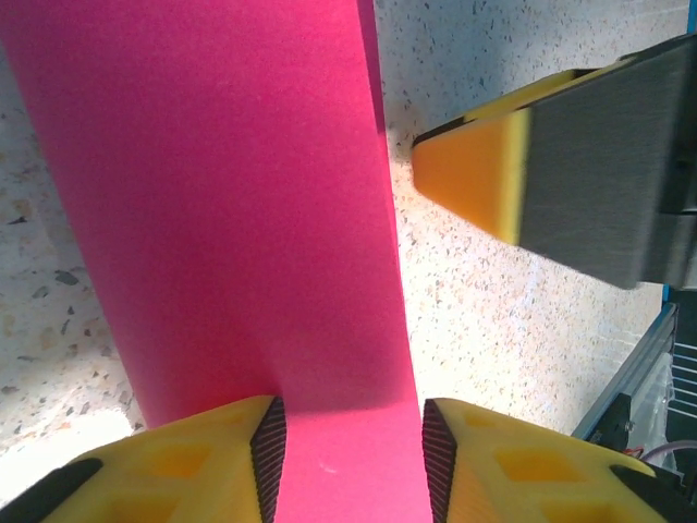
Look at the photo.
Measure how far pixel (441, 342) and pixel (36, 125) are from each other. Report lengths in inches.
7.1 inches.
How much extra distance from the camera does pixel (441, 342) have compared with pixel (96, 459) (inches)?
5.8 inches.
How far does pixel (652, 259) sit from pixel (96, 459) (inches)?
5.2 inches.
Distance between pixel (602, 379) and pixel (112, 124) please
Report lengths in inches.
17.9 inches.
